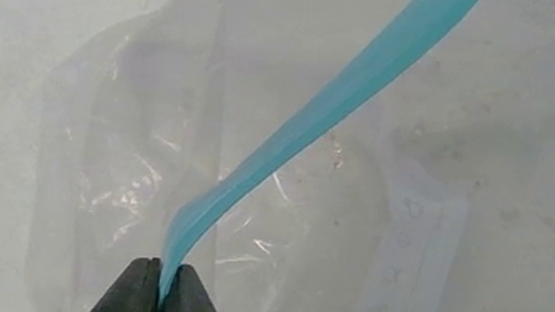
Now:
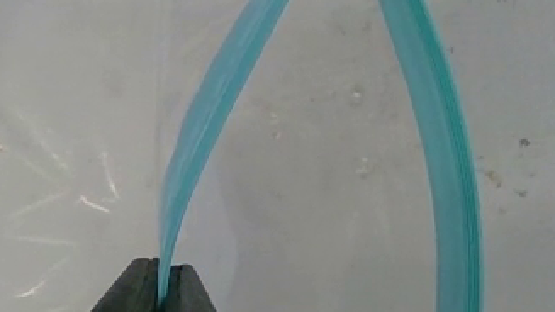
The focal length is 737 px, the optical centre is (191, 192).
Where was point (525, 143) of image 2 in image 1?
out of view
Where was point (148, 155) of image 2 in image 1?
[215, 173]
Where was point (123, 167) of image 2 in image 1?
[190, 182]
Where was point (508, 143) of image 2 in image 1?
out of view
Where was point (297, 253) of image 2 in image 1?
[349, 279]
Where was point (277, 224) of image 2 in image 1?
[332, 250]
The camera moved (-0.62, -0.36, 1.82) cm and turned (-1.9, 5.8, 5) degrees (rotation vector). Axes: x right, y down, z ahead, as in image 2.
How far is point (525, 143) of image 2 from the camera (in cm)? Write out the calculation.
In image 1: out of view, so can't triangulate
Estimated depth: about 32.3 cm
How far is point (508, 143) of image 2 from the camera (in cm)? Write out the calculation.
In image 1: out of view, so can't triangulate
Estimated depth: about 32.4 cm
